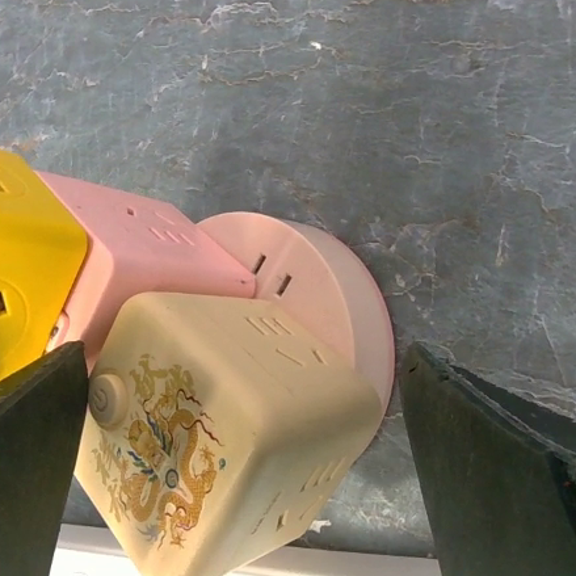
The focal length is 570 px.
Sideways, where's the power strip compared to the fingertips?
=> Estimate: 0.6 inches to the right.
